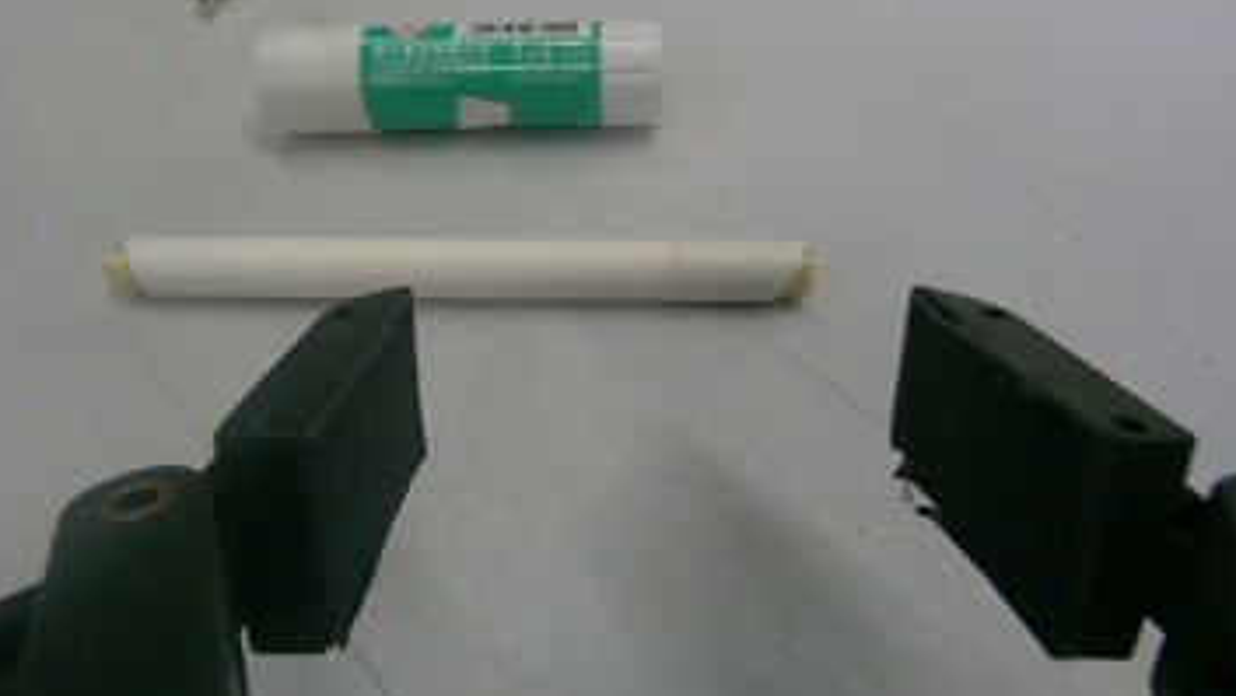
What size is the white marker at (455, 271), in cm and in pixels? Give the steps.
Actual size ≈ 14.8 cm
Endpoints: (110, 271), (814, 271)
Size in the image = 814 − 110 = 704 px
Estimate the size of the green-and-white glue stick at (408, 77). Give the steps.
Actual size ≈ 9.7 cm
Endpoints: (257, 81), (660, 72)
Size in the image = √((660 − 257)² + (81 − 72)²) = 403 px
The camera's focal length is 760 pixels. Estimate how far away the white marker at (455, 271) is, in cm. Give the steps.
Distance = focal length × actual size ÷ size in the image = 760 × 14.8 ÷ 704 = 16.0 cm
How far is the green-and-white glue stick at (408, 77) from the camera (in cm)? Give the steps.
Distance = focal length × actual size ÷ size in the image = 760 × 9.7 ÷ 403 = 18.3 cm
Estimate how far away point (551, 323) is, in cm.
16.1
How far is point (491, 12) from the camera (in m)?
0.231
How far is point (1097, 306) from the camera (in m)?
0.160
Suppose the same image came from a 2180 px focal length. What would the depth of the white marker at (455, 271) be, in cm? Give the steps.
Distance = focal length × actual size ÷ size in the image = 2180 × 14.8 ÷ 704 = 45.8 cm
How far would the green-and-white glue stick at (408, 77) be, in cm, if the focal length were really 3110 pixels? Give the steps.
Distance = focal length × actual size ÷ size in the image = 3110 × 9.7 ÷ 403 = 74.9 cm
